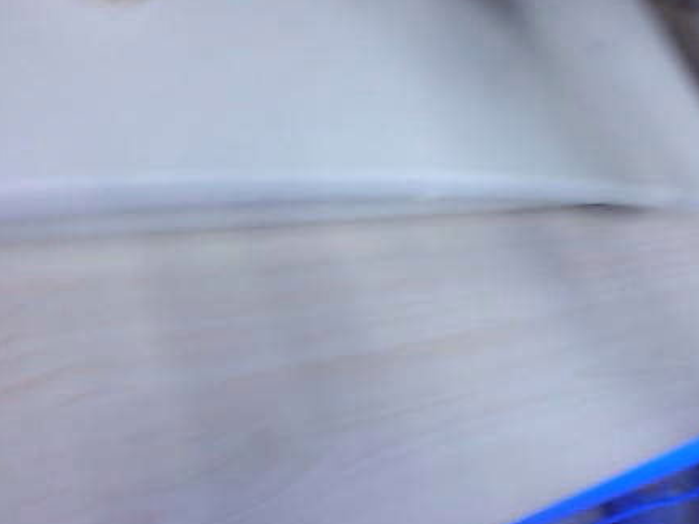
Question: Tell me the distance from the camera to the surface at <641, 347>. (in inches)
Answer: approx. 17.2 inches

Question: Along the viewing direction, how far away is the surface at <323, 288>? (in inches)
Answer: approx. 13.7 inches

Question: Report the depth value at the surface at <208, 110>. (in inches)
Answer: approx. 11.6 inches

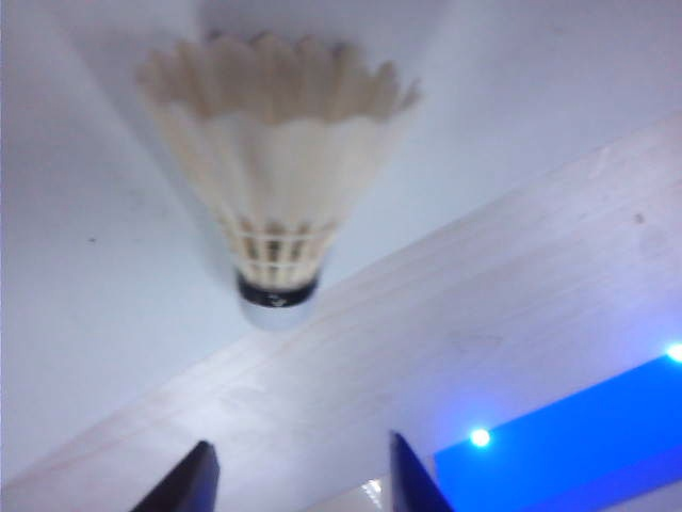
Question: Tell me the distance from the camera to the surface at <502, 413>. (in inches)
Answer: approx. 11.0 inches

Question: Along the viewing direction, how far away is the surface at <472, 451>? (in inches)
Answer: approx. 11.3 inches

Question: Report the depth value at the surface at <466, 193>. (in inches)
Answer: approx. 6.4 inches

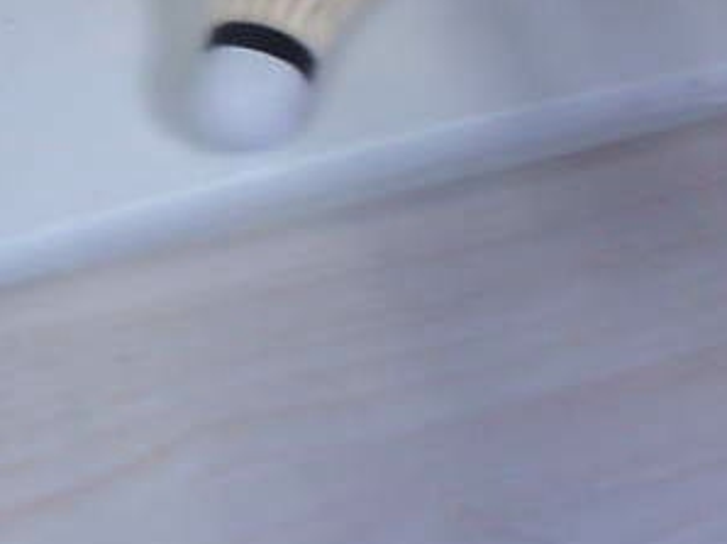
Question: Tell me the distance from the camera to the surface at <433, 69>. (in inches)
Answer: approx. 11.4 inches

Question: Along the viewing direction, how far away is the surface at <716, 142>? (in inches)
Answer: approx. 14.7 inches

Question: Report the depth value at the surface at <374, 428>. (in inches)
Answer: approx. 12.0 inches

